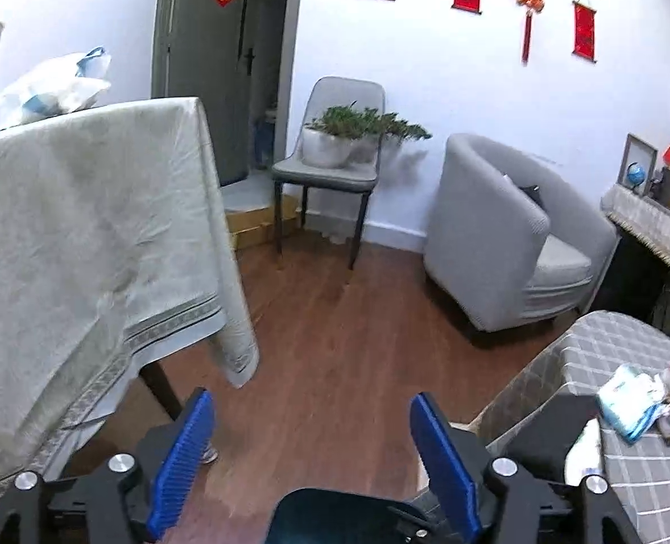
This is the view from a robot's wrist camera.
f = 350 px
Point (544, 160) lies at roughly 145.3 cm from the camera.
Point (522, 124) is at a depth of 140.8 cm.
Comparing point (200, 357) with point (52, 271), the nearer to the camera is point (52, 271).
